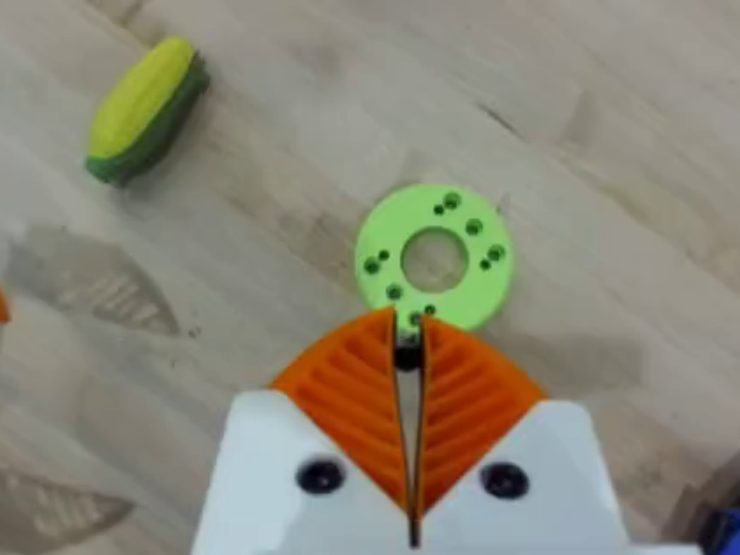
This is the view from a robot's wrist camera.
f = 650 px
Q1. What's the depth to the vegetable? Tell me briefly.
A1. It's 0.347 m away.

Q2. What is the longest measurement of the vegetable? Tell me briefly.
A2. That's around 0.087 m.

